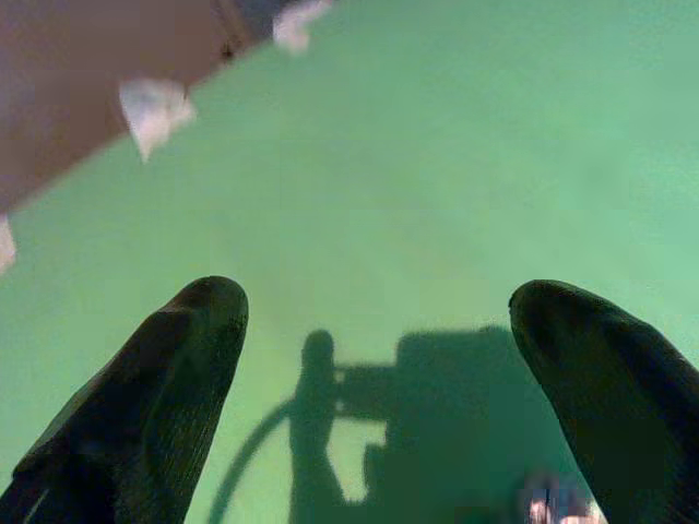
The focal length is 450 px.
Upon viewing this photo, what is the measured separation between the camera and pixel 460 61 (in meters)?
0.255

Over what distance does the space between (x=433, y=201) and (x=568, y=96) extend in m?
0.090

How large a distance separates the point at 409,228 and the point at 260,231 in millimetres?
77

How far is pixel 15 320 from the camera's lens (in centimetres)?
24.4

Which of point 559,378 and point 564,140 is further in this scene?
point 564,140

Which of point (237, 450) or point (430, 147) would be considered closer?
point (237, 450)

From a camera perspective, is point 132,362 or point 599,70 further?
point 599,70

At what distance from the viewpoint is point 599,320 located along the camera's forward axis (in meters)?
0.076

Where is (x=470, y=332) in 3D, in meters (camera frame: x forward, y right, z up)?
(0.175, 0.046, -0.027)

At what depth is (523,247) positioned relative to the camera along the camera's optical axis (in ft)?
0.613

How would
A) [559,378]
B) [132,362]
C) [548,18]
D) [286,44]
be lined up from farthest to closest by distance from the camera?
[286,44]
[548,18]
[559,378]
[132,362]

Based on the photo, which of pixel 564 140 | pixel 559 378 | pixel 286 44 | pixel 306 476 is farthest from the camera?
pixel 286 44

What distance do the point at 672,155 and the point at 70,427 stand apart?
0.755ft

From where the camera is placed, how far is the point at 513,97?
0.231 meters

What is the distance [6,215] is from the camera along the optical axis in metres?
0.292

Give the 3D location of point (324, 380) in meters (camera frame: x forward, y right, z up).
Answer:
(0.182, -0.012, -0.047)

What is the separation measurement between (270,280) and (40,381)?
0.413 ft

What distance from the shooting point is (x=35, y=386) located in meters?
0.218

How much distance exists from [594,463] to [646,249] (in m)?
0.127

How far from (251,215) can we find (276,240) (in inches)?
0.99

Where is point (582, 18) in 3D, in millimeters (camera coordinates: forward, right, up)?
(248, 129, 140)

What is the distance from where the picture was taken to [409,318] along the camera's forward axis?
7.28 inches

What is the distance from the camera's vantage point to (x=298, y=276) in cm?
20.9
